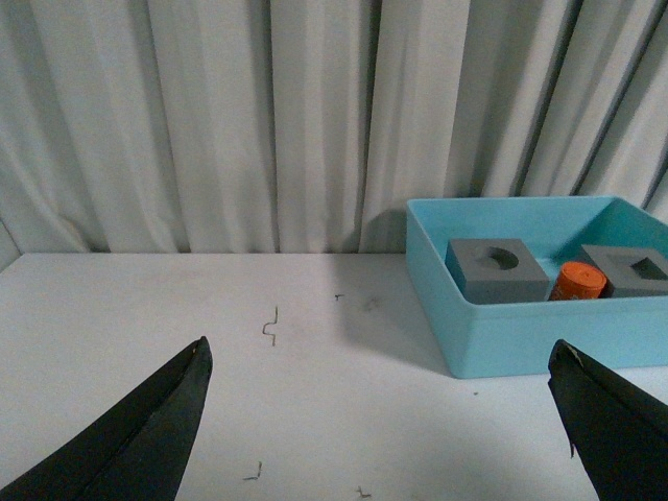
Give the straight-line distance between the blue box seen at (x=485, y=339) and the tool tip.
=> 33.1cm
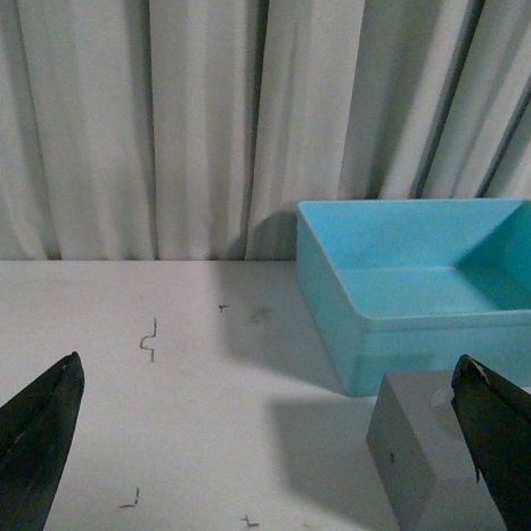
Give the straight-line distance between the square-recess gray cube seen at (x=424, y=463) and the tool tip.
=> 24.5cm
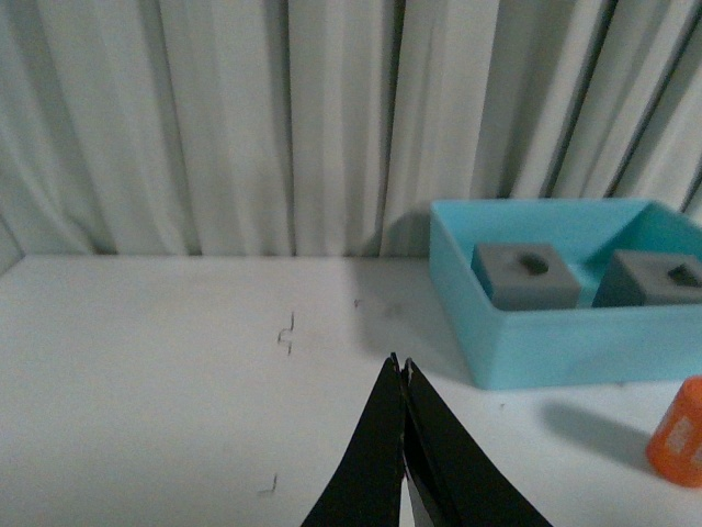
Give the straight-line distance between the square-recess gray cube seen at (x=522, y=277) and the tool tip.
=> 36.7cm
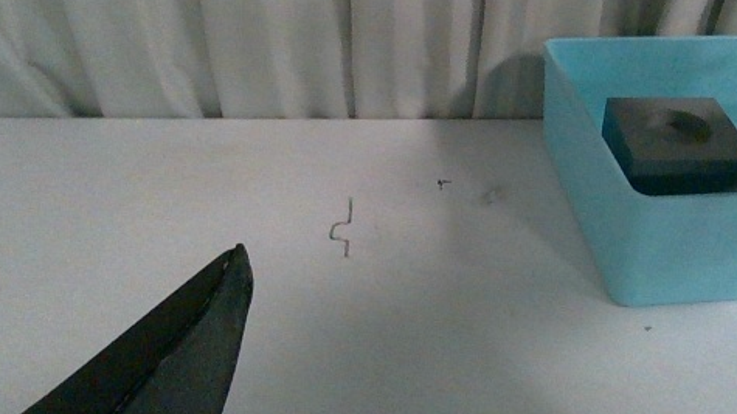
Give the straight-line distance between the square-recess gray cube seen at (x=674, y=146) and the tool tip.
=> 36.6cm
